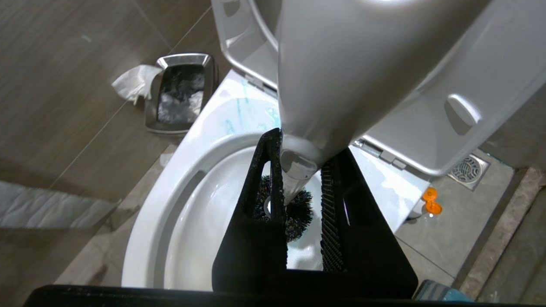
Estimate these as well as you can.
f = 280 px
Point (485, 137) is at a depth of 289 mm.
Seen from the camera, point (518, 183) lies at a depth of 738 mm.
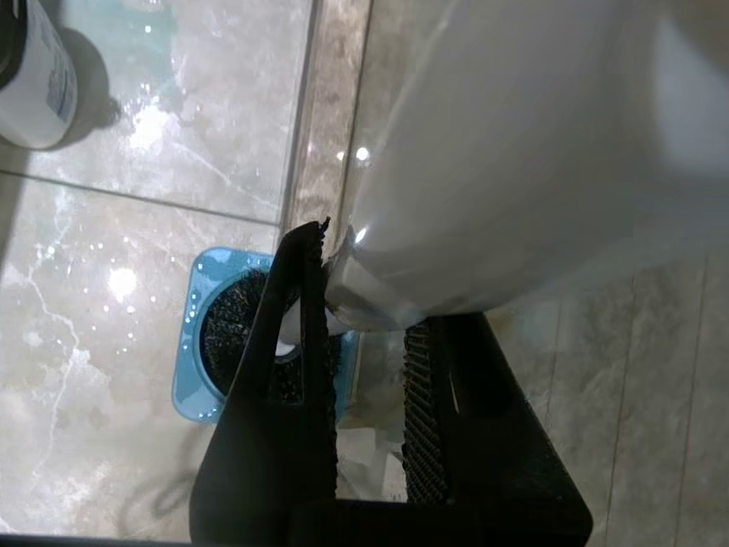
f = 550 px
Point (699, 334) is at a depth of 596 mm.
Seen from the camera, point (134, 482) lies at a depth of 445 mm.
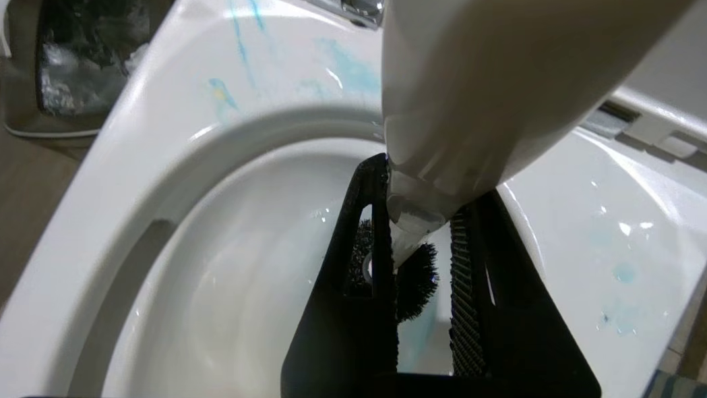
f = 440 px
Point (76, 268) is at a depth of 286 mm.
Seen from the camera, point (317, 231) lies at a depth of 431 mm.
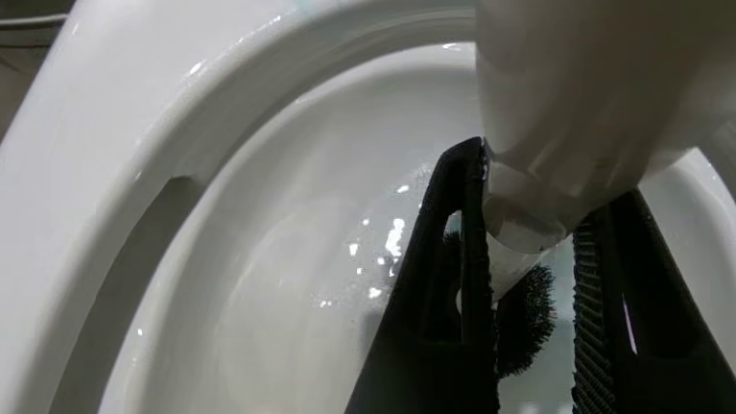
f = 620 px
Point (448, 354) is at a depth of 81 mm.
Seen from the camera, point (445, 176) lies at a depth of 115 mm.
